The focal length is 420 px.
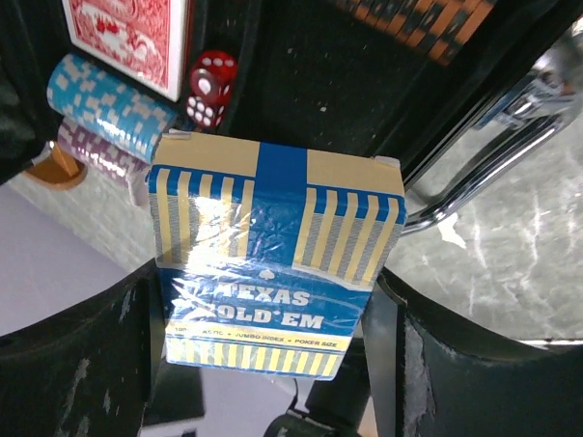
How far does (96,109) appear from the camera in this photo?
22.2 centimetres

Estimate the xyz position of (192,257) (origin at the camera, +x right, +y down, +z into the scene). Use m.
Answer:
(-0.027, 0.011, 0.116)

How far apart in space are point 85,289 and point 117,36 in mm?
489

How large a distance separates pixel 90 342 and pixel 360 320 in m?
0.090

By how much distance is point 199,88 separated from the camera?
198mm

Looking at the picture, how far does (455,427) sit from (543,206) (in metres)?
0.171

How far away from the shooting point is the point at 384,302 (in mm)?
106

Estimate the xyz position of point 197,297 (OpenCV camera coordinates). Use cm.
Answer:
(-2.9, 2.4, 12.8)

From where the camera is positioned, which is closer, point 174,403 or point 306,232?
point 306,232

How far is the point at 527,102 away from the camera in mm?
132

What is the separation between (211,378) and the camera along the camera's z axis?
27.27 inches

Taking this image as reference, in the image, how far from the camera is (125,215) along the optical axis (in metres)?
0.449

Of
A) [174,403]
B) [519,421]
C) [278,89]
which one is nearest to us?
[519,421]

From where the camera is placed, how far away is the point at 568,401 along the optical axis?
0.144 ft

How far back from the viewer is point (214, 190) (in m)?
0.102

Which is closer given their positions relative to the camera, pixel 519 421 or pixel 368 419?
pixel 519 421

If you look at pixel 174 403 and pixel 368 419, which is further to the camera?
pixel 368 419

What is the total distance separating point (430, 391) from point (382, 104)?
13.9 cm

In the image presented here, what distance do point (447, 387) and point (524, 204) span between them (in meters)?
0.168

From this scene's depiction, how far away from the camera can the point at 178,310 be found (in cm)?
13.2

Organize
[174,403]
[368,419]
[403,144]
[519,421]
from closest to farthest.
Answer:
[519,421] → [403,144] → [174,403] → [368,419]

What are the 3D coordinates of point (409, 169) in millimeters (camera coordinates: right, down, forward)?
(47, -20, 167)

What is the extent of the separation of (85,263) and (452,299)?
0.513 metres
